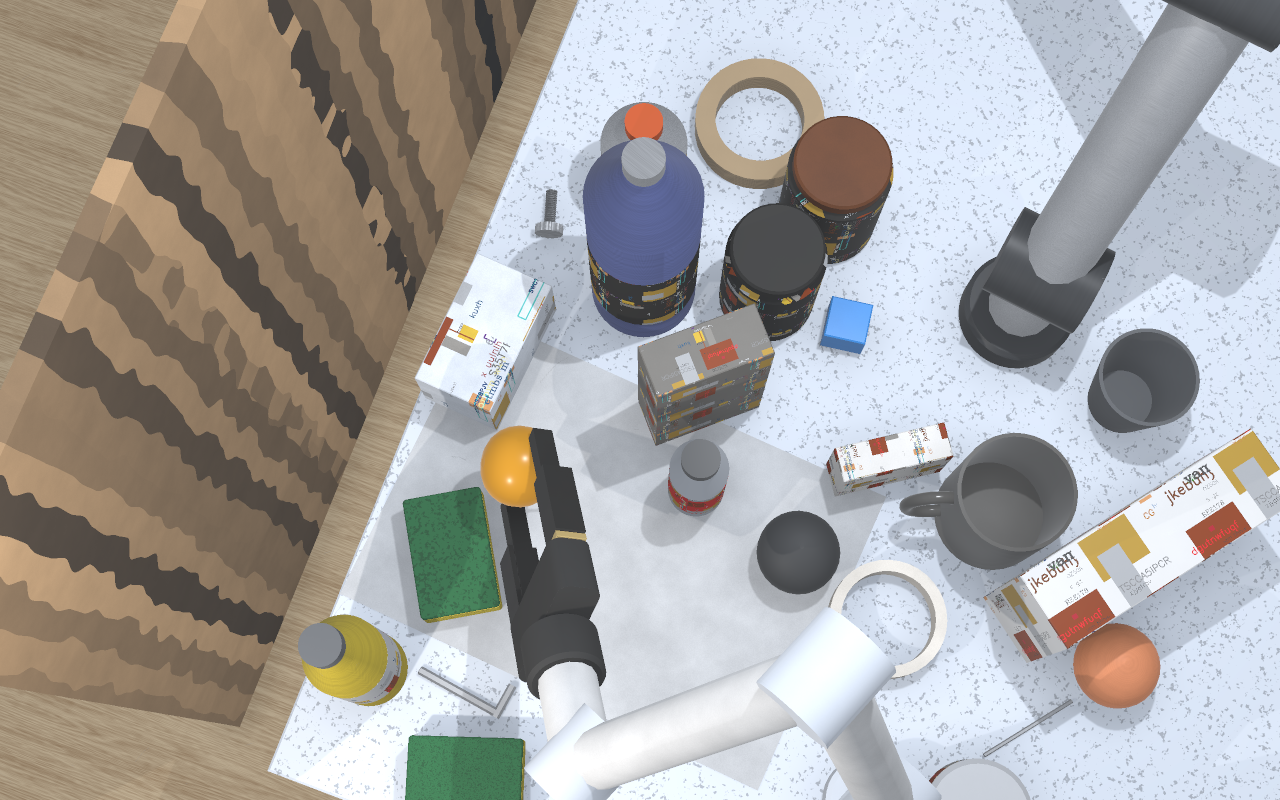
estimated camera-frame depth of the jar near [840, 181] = 4.5 feet.
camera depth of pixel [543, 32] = 8.0 feet.
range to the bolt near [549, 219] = 4.9 feet.
